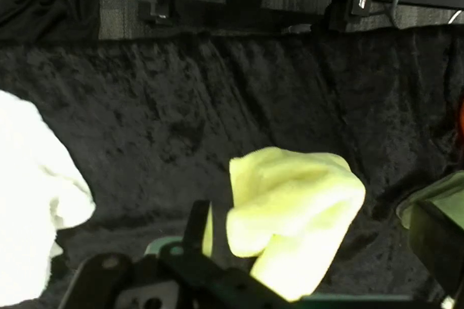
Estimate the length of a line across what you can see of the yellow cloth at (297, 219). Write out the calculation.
Physical span ≈ 11.5 cm
Endpoints: (231, 184), (340, 242)
Span in pixels = √((340 − 231)² + (242 − 184)²) = 123 px
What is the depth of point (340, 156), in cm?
37.3
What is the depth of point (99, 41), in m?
0.352
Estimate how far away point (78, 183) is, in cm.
35.9
